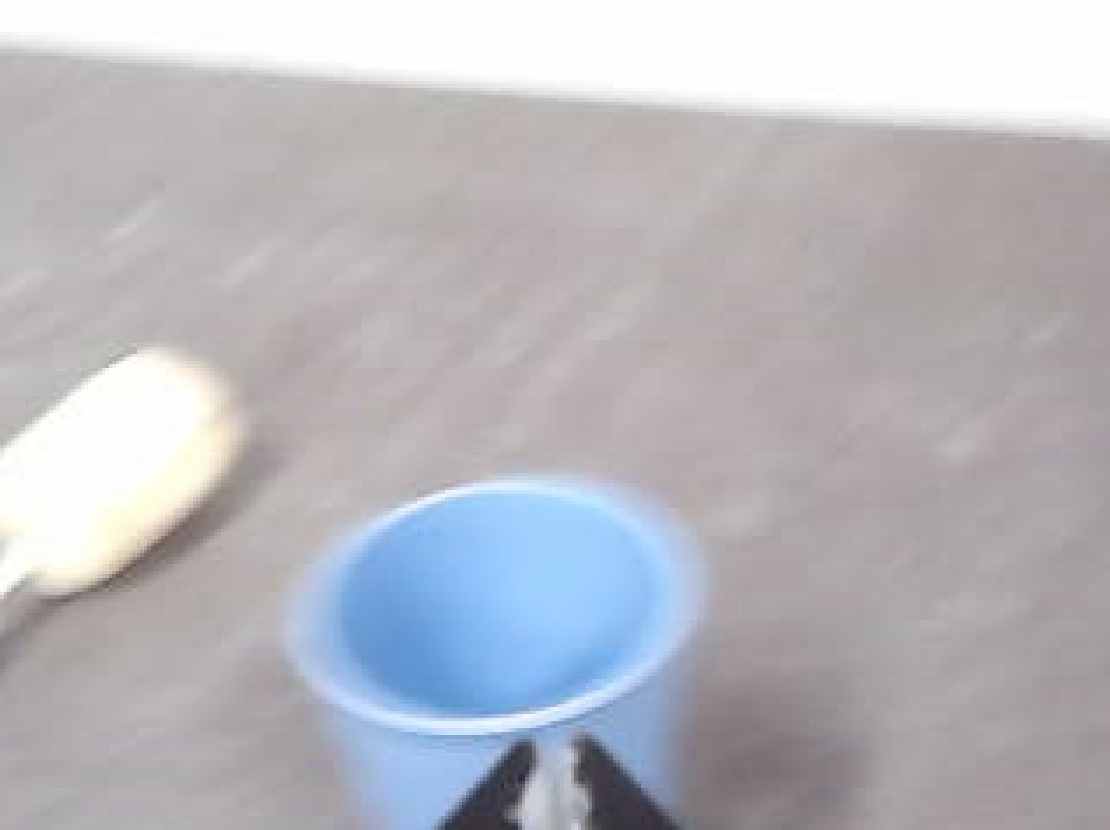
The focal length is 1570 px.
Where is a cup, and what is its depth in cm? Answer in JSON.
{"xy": [502, 611], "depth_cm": 37.7}
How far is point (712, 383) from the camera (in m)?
0.591
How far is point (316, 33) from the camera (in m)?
0.860
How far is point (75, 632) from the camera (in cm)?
50.0
